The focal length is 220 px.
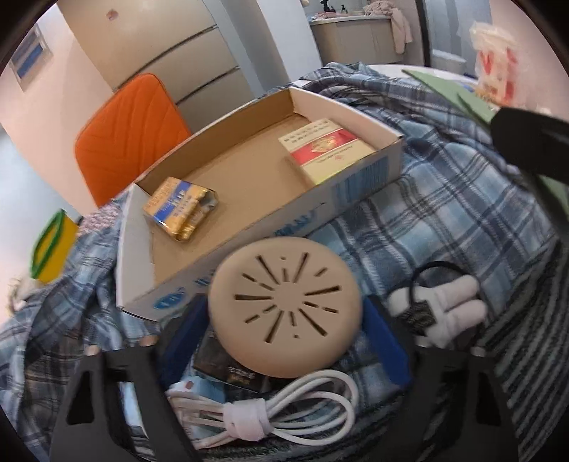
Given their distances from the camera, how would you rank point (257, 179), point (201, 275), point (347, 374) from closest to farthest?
1. point (347, 374)
2. point (201, 275)
3. point (257, 179)

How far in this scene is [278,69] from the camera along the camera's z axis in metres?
0.984

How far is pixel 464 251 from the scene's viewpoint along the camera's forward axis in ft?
0.364

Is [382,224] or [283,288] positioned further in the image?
[382,224]

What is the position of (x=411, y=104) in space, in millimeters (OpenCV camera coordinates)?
(145, -150, 180)

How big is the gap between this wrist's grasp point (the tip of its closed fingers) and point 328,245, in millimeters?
45

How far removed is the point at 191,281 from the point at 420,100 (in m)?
0.286

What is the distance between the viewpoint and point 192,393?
8.8cm

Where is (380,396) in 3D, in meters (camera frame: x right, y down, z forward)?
(0.051, 0.084, 0.084)

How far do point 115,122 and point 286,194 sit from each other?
0.461 meters

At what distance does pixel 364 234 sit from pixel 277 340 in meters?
0.092

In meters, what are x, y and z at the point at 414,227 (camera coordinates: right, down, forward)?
(0.091, -0.007, 0.132)

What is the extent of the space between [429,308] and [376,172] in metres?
0.098

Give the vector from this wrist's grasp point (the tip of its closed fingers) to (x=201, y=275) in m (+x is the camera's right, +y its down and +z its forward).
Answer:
(-0.055, -0.009, 0.008)

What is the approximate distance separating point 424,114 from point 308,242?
0.665ft

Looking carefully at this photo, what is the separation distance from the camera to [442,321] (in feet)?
0.247

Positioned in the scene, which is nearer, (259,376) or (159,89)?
(259,376)

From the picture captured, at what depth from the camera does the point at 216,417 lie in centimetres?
8.1

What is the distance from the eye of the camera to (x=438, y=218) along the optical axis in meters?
0.129

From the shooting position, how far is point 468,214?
12.1 centimetres

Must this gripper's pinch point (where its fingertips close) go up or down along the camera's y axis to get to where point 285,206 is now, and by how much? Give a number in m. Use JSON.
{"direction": "up", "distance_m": 0.053}

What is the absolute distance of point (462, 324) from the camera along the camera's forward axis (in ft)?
0.223

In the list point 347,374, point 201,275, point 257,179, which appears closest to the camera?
point 347,374

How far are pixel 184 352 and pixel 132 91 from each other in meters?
0.499

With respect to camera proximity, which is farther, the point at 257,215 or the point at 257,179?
the point at 257,179

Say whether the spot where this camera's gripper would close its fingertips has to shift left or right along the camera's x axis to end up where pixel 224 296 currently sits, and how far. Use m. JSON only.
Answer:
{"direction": "left", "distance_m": 0.029}

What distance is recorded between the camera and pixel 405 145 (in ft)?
0.558
